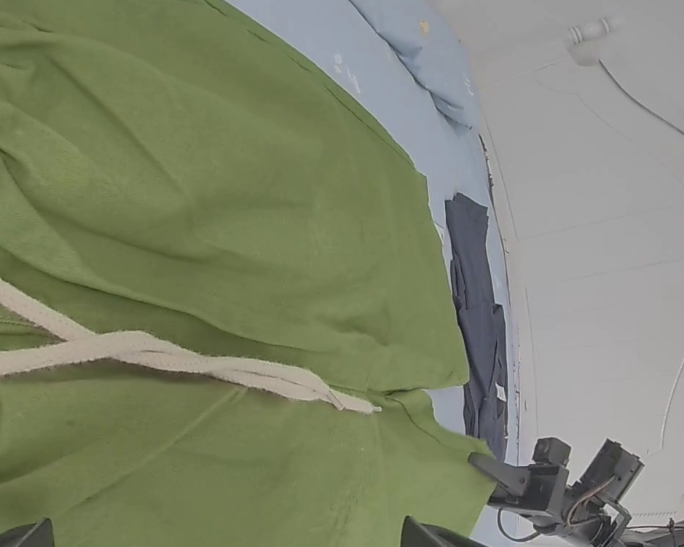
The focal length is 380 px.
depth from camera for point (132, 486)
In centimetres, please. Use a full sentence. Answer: In this image, the depth of point (132, 486) is roughly 9.9cm.
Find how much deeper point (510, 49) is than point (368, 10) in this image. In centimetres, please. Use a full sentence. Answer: Measured from the camera, point (510, 49) sits behind point (368, 10) by 69.8cm.
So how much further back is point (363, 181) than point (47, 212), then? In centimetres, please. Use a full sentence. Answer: From the viewpoint, point (363, 181) is farther than point (47, 212) by approximately 23.2cm.
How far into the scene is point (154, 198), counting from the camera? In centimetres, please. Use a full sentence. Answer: The camera sees point (154, 198) at a depth of 12.6cm.
